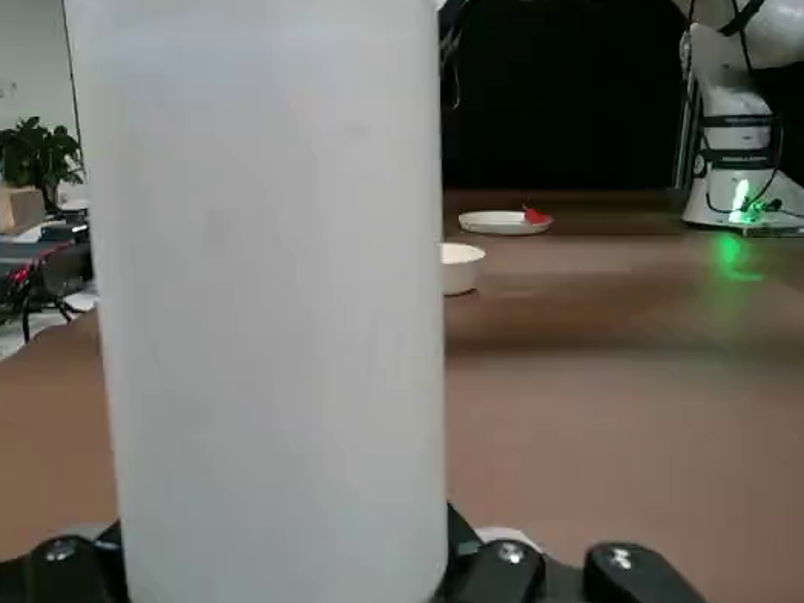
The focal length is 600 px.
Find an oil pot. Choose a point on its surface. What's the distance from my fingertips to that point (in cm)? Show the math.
Where the fingertips would meet: at (307, 484), depth ≈ 15.6 cm
Oil pot: at (257, 284), depth ≈ 7.9 cm
Ahead = object depth − fingertip depth = 7.9 − 15.6 = -7.7 cm
Right of the fingertips ≈ -0.3 cm
Down from the fingertips ≈ -5.1 cm
Straight-line distance = √(ahead² + right² + down²) = √((-7.7)² + (-0.3)² + (-5.1)²) = 9.2 cm
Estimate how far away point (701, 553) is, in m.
0.301
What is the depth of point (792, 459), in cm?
37.9
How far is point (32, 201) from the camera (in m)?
1.368
